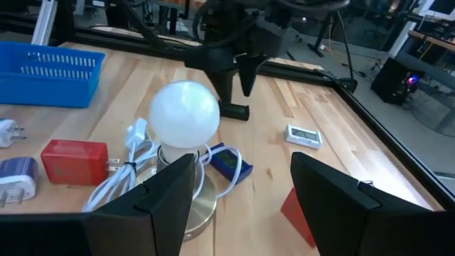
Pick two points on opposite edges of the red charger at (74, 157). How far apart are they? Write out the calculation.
Actual span ≈ 4.9 cm
Edge pixels: (73, 184), (75, 141)
Span in pixels = sqrt((75 - 73)^2 + (184 - 141)^2) = 43 px
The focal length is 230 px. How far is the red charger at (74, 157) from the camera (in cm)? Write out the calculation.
Depth = focal length * actual span / span in pixels = 230 * 4.9 / 43 = 26.2 cm
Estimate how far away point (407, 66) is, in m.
2.864
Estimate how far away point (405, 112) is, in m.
2.896
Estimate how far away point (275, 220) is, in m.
0.285
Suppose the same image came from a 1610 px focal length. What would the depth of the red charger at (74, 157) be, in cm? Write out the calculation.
Depth = focal length * actual span / span in pixels = 1610 * 4.9 / 43 = 183.5 cm
